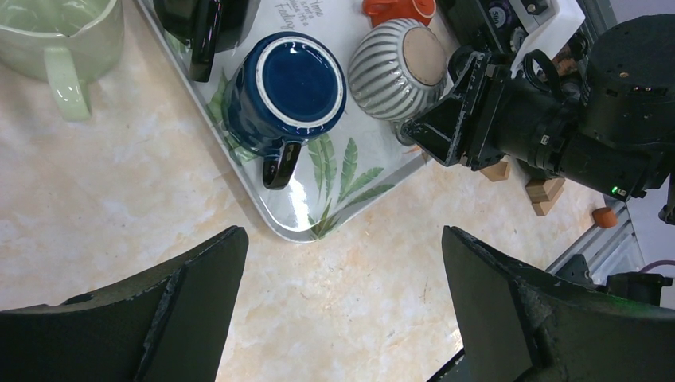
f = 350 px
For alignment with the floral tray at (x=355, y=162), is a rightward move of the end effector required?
Yes

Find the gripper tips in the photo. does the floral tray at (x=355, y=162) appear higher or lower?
Higher

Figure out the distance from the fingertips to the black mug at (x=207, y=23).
19.5 centimetres

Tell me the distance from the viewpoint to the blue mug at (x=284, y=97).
25.3 centimetres

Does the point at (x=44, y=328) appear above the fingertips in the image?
No

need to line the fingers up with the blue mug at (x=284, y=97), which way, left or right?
Left

